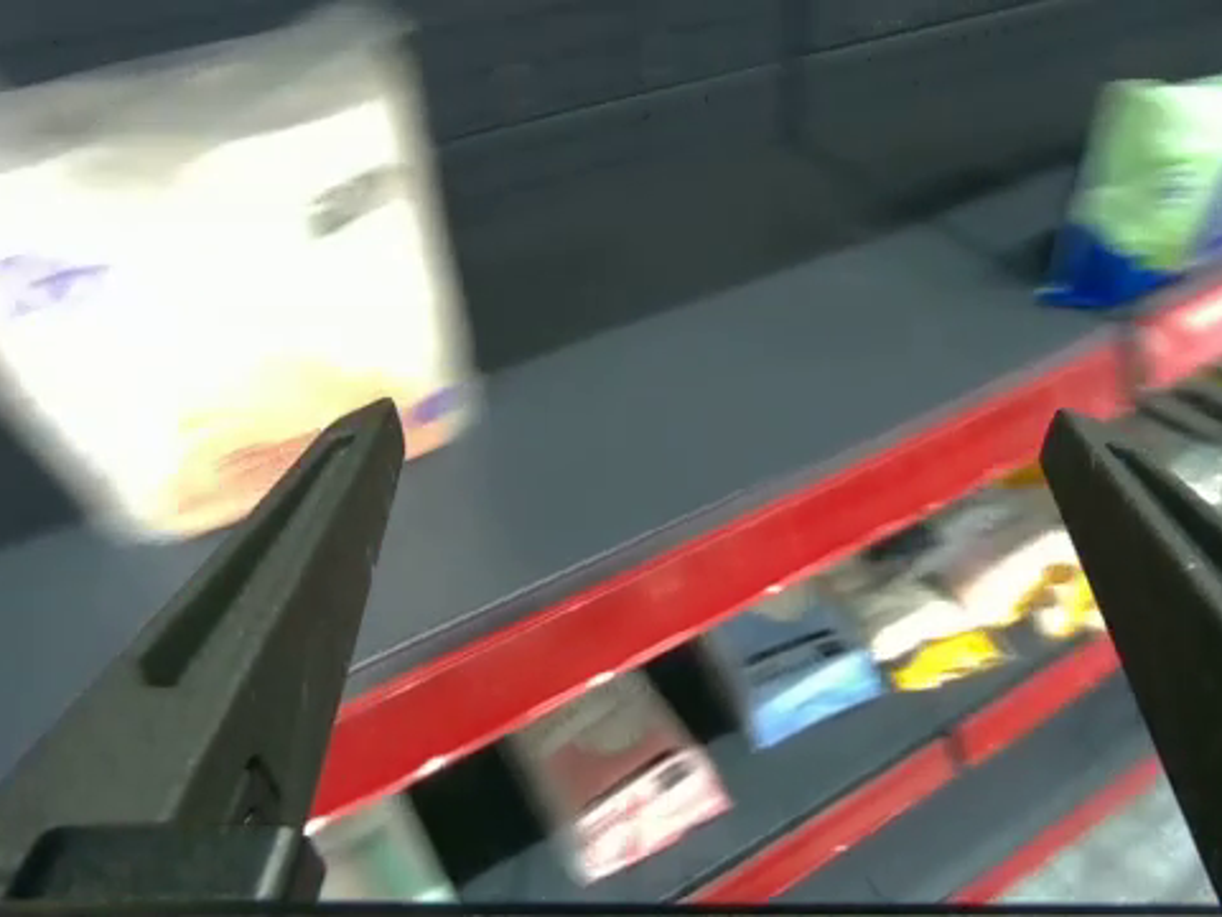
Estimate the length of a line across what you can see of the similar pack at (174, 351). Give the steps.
Actual size ≈ 17.6 cm
Opposite edges: (116, 68), (211, 527)
Size in the image = sqrt((211 - 116)^2 + (527 - 68)^2) = 469 px
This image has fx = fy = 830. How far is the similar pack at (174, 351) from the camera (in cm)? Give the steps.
Depth = focal length * actual size / size in the image = 830 * 17.6 / 469 = 31.1 cm
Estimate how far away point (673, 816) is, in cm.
65.5
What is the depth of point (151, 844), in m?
0.063
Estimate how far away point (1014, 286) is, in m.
0.464
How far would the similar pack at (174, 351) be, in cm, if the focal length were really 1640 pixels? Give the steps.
Depth = focal length * actual size / size in the image = 1640 * 17.6 / 469 = 61.5 cm
